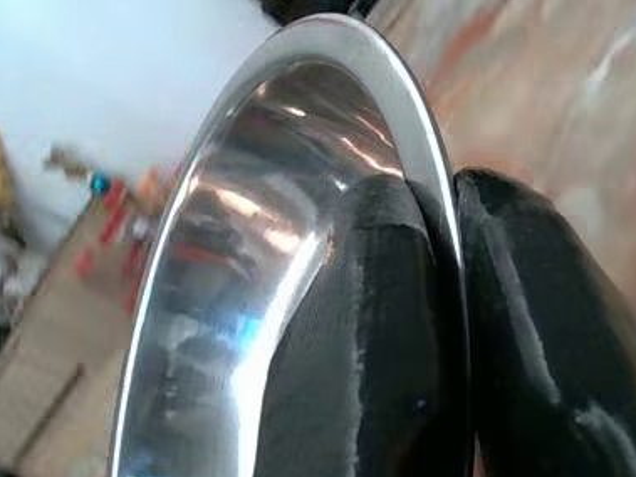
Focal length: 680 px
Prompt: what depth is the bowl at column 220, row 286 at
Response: around 21.0 cm

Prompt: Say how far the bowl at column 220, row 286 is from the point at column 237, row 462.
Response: around 5.3 cm

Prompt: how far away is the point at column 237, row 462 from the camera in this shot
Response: around 20.3 cm

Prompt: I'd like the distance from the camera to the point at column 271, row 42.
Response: around 15.7 cm

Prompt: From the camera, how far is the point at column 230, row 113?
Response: around 18.4 cm

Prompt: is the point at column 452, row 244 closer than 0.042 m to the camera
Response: no

